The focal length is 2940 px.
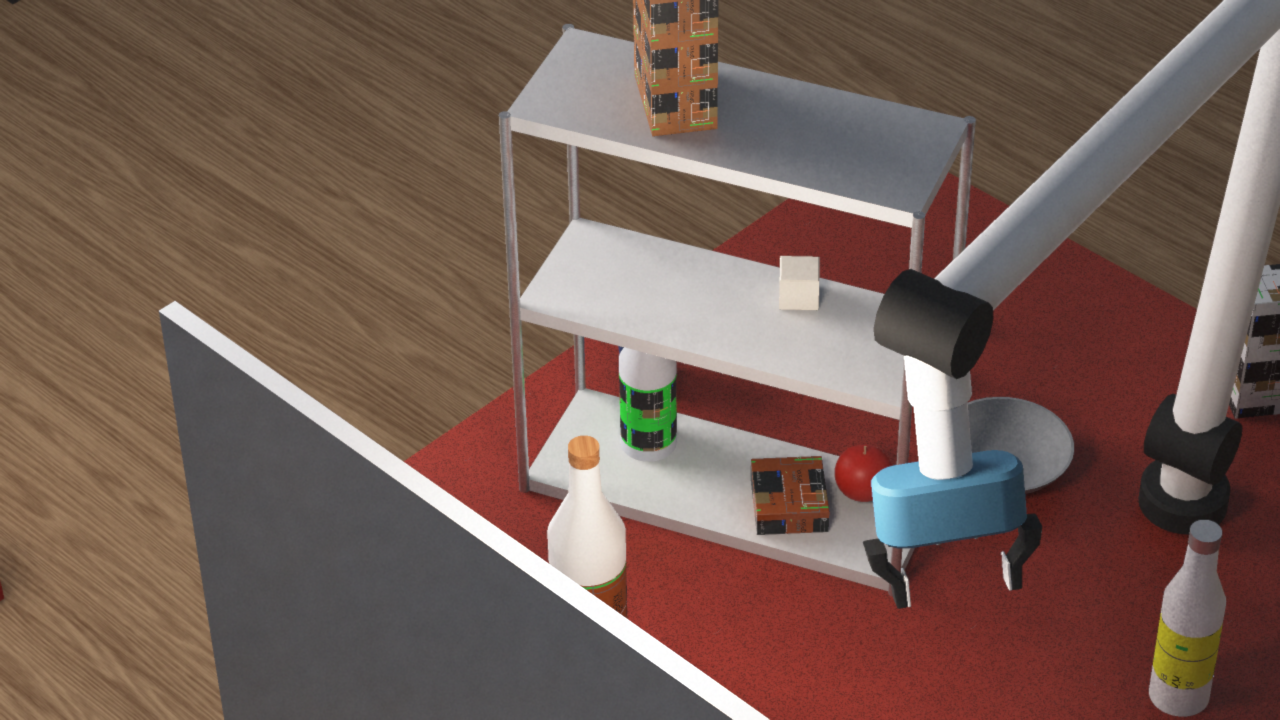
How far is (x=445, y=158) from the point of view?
16.774ft

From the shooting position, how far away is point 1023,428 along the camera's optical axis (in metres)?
3.213

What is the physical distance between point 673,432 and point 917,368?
2.194 ft

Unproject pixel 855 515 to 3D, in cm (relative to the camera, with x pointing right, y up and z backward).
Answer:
(22.8, -16.4, -311.3)

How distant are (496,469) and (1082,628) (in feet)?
2.147

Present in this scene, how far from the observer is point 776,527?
121.49 inches

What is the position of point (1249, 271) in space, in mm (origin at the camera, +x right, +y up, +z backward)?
(608, 88, -2935)

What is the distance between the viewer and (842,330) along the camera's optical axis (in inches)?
116.73

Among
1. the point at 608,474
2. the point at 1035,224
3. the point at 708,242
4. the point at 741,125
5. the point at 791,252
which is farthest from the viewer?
the point at 708,242

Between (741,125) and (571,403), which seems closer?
(741,125)

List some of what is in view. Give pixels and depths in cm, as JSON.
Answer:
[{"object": "bottle", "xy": [647, 405], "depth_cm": 312.2}, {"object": "cube", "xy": [799, 283], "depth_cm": 296.4}]

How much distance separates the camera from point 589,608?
8.258 feet

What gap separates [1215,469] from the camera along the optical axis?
304.9 centimetres

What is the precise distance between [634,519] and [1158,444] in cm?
55.6

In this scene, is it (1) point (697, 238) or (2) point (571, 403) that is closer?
(2) point (571, 403)

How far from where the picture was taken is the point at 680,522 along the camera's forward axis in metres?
3.110

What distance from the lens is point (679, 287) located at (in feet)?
9.900

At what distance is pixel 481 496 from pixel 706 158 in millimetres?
561
